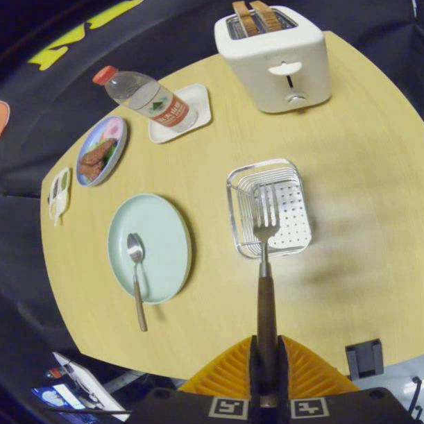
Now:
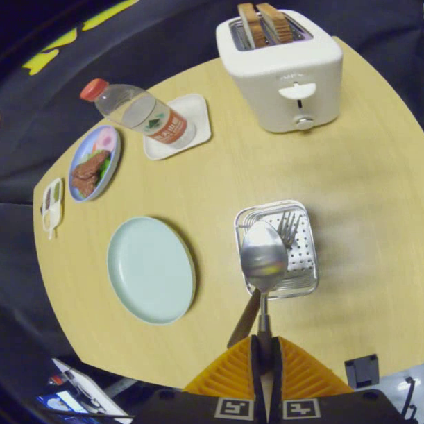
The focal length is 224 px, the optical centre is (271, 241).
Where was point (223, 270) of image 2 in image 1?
[219, 246]
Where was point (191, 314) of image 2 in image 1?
[186, 291]
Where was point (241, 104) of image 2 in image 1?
[241, 91]
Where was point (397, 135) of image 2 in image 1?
[391, 115]
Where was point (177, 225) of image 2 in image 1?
[176, 202]
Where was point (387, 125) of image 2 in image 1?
[381, 105]
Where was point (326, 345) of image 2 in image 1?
[326, 327]
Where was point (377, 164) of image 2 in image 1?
[372, 141]
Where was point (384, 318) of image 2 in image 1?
[386, 299]
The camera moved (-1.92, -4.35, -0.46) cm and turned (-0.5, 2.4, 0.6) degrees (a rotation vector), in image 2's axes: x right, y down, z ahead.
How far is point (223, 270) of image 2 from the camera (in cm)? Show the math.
In image 1: (219, 246)
Lens distortion: too large to triangulate
Depth ~ 32.1 cm
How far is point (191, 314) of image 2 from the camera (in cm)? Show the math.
In image 1: (186, 291)
Lens distortion: too large to triangulate
Depth ~ 33.5 cm
